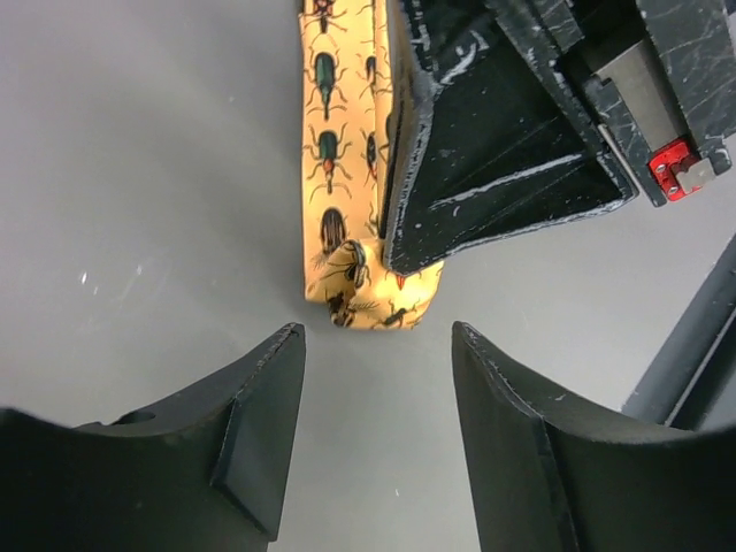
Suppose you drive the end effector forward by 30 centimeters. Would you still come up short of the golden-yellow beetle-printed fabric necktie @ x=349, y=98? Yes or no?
No
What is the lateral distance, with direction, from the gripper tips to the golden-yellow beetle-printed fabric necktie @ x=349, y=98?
Left 1.4 centimeters
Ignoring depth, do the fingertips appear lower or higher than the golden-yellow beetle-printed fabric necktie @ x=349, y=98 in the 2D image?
Lower
